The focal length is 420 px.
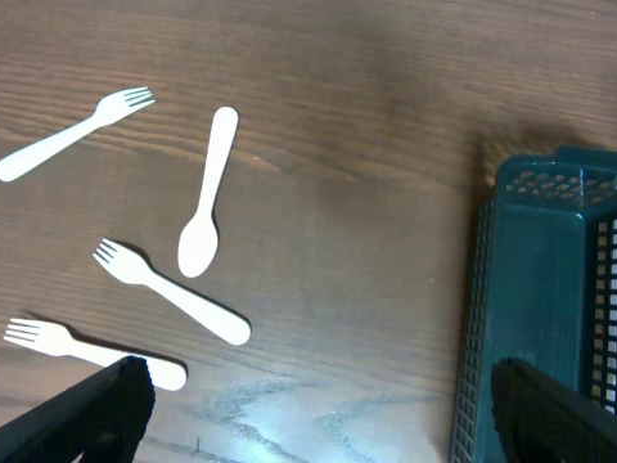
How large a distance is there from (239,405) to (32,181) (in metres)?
0.282

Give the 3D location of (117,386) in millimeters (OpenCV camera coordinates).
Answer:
(-40, 32, 88)

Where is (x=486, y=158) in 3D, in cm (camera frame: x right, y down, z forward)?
(16.6, -6.8, 38.6)

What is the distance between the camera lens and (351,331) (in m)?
0.366

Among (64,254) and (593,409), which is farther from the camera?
(64,254)

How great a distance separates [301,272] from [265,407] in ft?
0.394

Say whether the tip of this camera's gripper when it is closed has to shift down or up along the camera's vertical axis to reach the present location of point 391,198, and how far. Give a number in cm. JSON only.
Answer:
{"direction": "up", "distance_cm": 6.4}

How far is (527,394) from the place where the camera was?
78 mm

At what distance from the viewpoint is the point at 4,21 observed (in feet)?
1.376

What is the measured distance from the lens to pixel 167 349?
36.9 cm

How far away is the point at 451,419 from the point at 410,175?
8.56 inches

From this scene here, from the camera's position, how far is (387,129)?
39.2 cm

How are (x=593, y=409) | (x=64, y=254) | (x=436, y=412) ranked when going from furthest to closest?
(x=64, y=254) → (x=436, y=412) → (x=593, y=409)

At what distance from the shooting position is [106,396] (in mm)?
83

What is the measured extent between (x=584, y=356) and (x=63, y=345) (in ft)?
1.496

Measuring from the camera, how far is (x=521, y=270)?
0.368 meters

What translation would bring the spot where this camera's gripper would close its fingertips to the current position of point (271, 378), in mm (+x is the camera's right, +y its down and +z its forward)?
(-32, 94, 268)

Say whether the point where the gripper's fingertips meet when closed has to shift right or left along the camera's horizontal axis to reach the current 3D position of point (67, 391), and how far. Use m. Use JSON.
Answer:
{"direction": "left", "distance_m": 0.045}

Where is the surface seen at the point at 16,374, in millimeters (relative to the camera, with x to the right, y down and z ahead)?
(-258, 127, 369)

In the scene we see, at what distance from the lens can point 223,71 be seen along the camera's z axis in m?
0.405

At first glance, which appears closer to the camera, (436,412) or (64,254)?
(436,412)

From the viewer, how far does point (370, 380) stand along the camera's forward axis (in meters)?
0.360

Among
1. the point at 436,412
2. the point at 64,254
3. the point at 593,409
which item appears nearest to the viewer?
the point at 593,409

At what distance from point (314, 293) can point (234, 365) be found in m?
0.094

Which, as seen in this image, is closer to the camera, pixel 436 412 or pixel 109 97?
pixel 436 412

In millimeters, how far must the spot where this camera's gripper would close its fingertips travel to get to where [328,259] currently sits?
281

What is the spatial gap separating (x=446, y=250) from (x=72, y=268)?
33.9 centimetres
